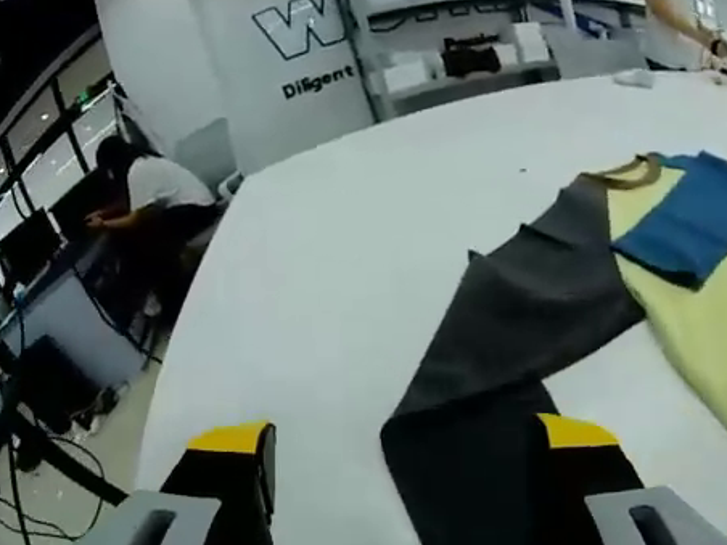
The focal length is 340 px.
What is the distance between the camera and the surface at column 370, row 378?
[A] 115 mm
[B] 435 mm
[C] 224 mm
C
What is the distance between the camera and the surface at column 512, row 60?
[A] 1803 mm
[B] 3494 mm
A
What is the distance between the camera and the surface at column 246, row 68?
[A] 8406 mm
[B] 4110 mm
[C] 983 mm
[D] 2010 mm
D
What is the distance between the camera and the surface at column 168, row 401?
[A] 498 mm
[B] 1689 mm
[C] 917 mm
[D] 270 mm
D
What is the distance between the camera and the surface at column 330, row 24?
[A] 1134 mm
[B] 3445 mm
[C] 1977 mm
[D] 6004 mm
C
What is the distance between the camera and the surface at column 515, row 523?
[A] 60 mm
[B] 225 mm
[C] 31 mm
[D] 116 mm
D
